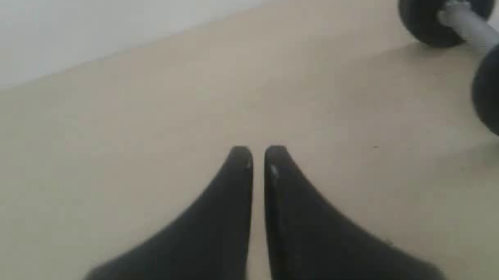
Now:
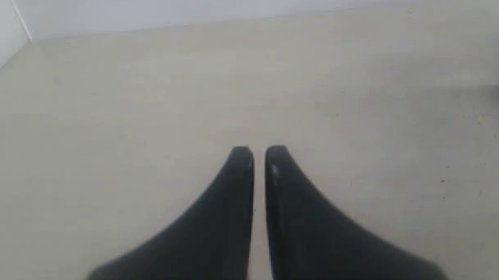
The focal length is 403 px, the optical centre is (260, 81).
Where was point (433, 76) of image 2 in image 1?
[348, 52]
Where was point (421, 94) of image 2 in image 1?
[340, 71]
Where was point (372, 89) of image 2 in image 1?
[296, 79]
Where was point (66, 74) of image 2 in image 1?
out of view
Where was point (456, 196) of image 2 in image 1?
[389, 159]
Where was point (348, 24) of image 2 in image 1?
[263, 22]
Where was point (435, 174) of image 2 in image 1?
[366, 144]
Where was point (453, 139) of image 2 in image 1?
[376, 106]
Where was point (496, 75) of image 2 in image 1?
[402, 37]
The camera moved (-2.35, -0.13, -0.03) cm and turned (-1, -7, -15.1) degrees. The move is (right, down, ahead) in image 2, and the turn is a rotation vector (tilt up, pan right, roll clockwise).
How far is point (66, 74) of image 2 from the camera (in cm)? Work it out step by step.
Match in image 1: out of view, so can't triangulate
Depth by eye ≈ 49.7 cm
